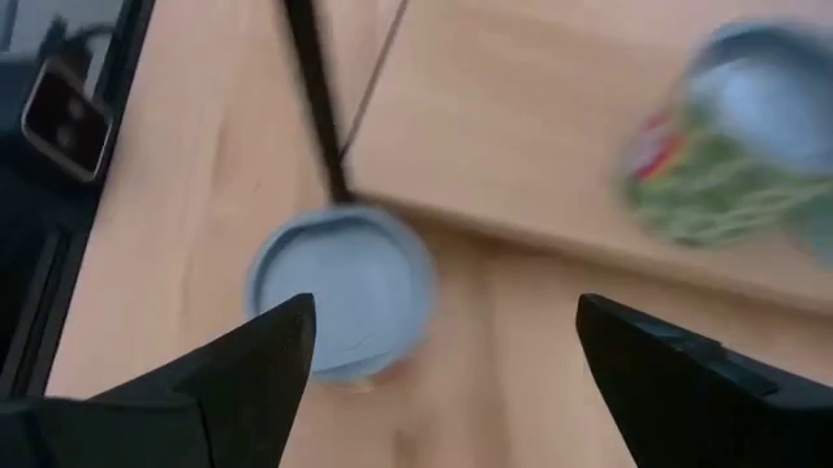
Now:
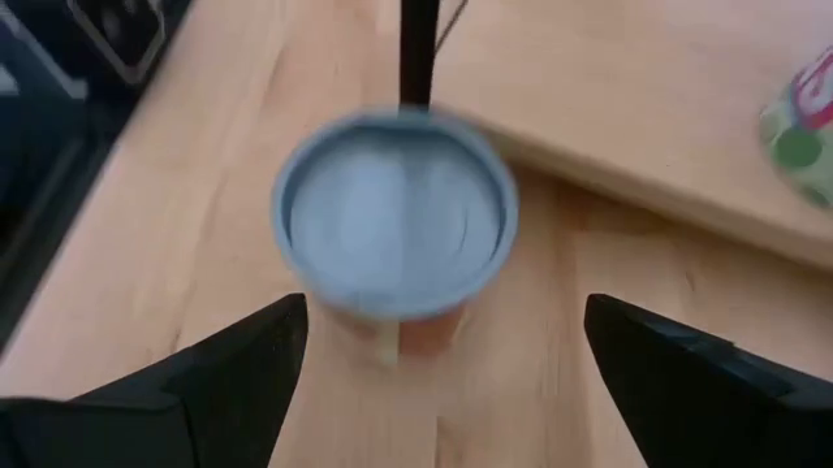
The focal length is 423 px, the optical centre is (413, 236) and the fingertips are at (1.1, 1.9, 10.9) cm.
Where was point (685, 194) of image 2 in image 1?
[558, 240]
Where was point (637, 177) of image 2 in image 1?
[521, 231]
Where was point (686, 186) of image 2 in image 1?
[561, 233]
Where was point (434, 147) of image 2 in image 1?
[362, 232]
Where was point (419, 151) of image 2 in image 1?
[352, 236]
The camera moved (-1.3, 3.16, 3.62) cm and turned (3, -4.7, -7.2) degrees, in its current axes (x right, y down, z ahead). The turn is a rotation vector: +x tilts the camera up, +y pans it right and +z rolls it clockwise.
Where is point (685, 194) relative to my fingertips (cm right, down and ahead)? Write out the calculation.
In image 1: (558, 240)
Lens distortion: small
Without the rotation = (558, 240) rotated by (-3, 4.7, 7.2) degrees = (595, 284)
Disparity in x = 595 - 685 = -90 px
Pixels from centre = 595 - 413 = 182 px
Depth = (focal length * move right - pixels from centre * move ahead) / disparity = (423 * (-1.3) - 182 * 3.62) / (-90) = (-549.9 - 658.84) / (-90) = -1208.74 / (-90) = 13.4 cm
Right of the camera = (x - centre x) * depth / focal length = (685 - 413) * 13.4 / 423 = 8.6 cm
Down from the camera = (y - centre y) * depth / focal length = (194 - 236) * 13.4 / 423 = -1.3 cm
Offset = (right, down, depth) - fingertips = (8.6, -1.3, 13.4) - (1.1, 1.9, 10.9) = (7.5, -3.2, 2.5) cm
Between the fingers? no
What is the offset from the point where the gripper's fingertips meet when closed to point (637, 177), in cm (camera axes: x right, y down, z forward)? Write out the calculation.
In image 1: (521, 231)
Lens distortion: small
Without the rotation = (521, 231) rotated by (-3, 4.7, 7.2) degrees = (557, 269)
Disparity in y = 269 - 177 = 92 px
Pixels from centre = 269 - 236 = 33 px
Depth = (focal length * move down - pixels from centre * move ahead) / disparity = (423 * 3.16 - 33 * 3.62) / 92 = (1336.68 - 119.46) / 92 = 1217.22 / 92 = 13.2 cm
Right of the camera = (x - centre x) * depth / focal length = (637 - 413) * 13.2 / 423 = 7.0 cm
Down from the camera = (y - centre y) * depth / focal length = (177 - 236) * 13.2 / 423 = -1.8 cm
Offset = (right, down, depth) - fingertips = (7.0, -1.8, 13.2) - (1.1, 1.9, 10.9) = (5.9, -3.7, 2.3) cm
Between the fingers? no
